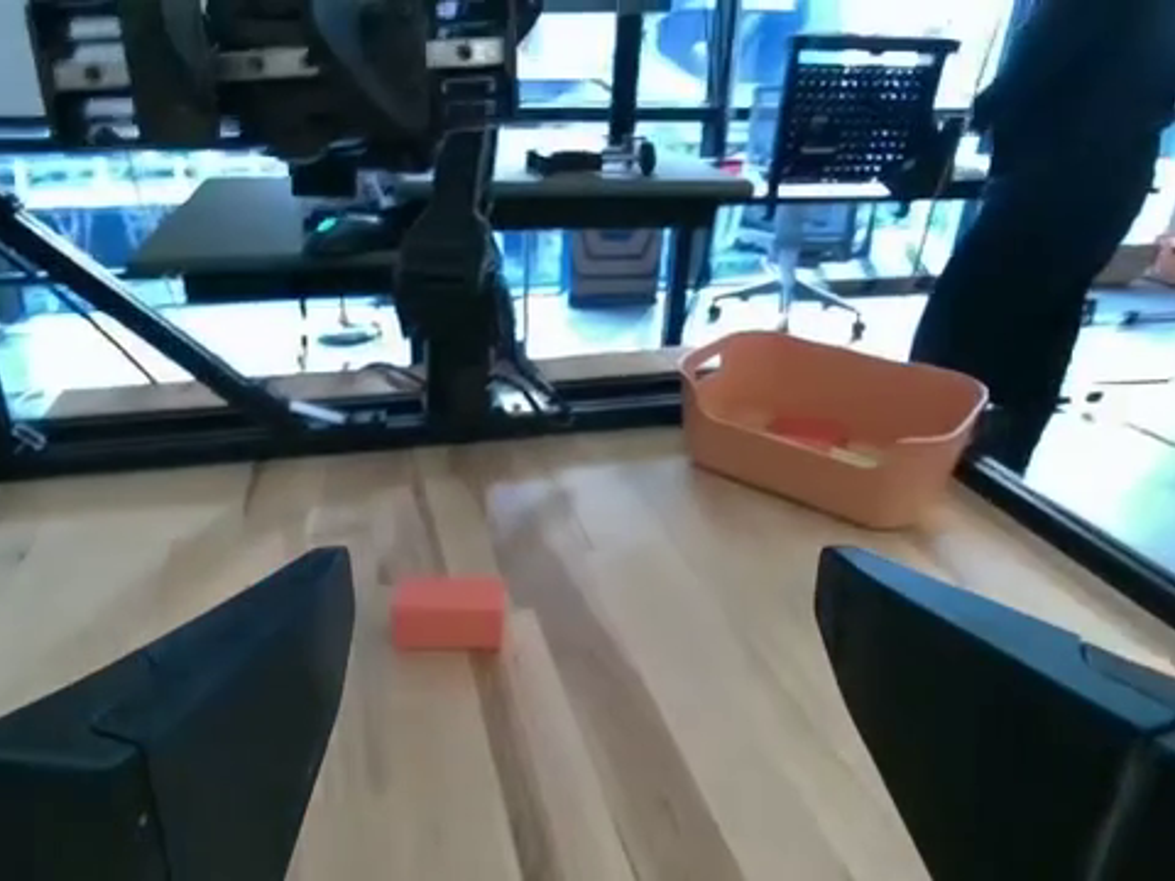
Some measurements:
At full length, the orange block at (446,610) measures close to six centimetres.
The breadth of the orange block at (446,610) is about four centimetres.
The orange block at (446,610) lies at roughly forty-three centimetres from the camera.
